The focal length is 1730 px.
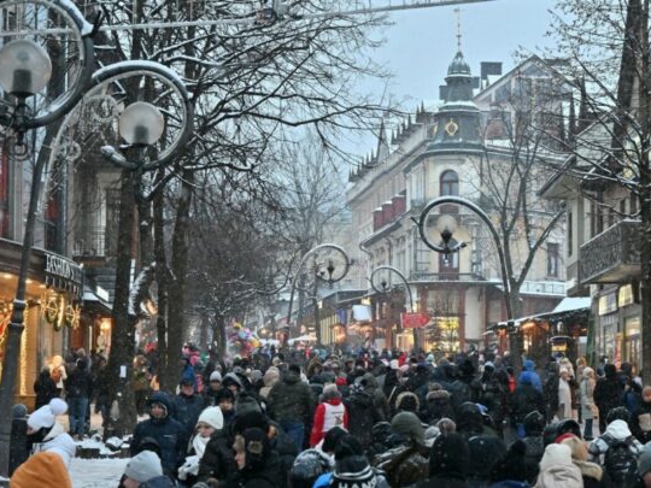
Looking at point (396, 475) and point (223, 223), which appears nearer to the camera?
point (396, 475)

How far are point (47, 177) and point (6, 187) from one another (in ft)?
56.5

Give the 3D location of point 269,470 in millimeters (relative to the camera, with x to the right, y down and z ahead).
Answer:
(-385, 1559, 11898)

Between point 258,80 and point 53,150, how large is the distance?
9824 millimetres

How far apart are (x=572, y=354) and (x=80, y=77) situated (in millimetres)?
46213

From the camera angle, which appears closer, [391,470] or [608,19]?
[391,470]

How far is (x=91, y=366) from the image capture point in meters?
43.5

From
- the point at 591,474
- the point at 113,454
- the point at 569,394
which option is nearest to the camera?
the point at 591,474

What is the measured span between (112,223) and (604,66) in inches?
1183

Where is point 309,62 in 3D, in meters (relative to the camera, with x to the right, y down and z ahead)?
(-0.29, -3.19, 30.32)

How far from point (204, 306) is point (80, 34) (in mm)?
59161

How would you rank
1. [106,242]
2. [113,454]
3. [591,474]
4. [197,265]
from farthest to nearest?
[197,265] > [106,242] > [113,454] > [591,474]

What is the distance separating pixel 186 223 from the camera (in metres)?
36.5

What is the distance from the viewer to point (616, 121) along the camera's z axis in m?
31.0

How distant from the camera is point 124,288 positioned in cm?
3060

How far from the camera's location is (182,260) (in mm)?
37020

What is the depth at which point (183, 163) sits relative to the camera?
31.4 m

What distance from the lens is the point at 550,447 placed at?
10816 mm

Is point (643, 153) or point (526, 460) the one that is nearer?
point (526, 460)

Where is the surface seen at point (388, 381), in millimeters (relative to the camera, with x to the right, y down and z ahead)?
(1035, 2248, 28269)

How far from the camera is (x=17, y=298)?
63.9ft

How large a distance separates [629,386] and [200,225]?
16351mm

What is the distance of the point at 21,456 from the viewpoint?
19.9 m
